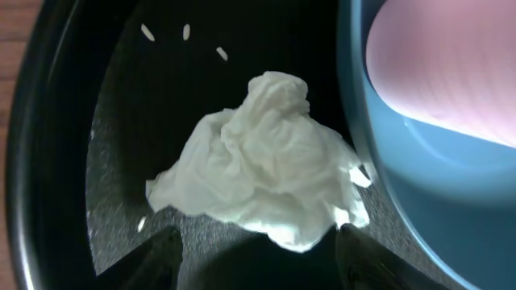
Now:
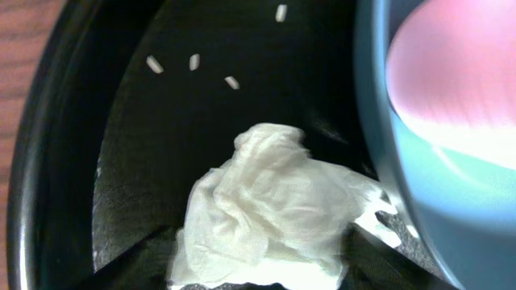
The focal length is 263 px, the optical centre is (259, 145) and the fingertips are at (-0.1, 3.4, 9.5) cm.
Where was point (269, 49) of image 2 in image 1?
[258, 24]
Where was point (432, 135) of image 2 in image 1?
[402, 105]
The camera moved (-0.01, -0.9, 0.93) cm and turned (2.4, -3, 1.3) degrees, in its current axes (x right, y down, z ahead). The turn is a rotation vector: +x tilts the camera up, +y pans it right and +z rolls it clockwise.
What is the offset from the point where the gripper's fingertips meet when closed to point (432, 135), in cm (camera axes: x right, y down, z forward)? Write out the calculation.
Same point in image 1: (402, 105)
Lens distortion: small
With the camera's turn undone = (402, 105) rotated by (-2.4, 3, -1.3) degrees = (419, 112)
Shift in y = 112 − 135 = -23 px
Pixels from centre = 112 − 145 = -33 px
Depth = (focal length × move down − pixels from centre × move ahead) ÷ shift = (263 × (-0.9) − (-33) × 0.93) ÷ (-23) = (-236.7 − (-30.69)) ÷ (-23) = -206.01 ÷ (-23) = 9.0 cm
Right of the camera = (x − centre x) × depth ÷ focal length = (432 − 259) × 9.0 ÷ 263 = 5.9 cm
Down from the camera = (y − centre y) × depth ÷ focal length = (135 − 145) × 9.0 ÷ 263 = -0.3 cm
From the fingertips = (right, down, depth) − fingertips = (5.9, -0.3, 9.0) − (-0.1, 3.4, 9.5) = (6.0, -3.7, -0.5) cm
Between the fingers? no
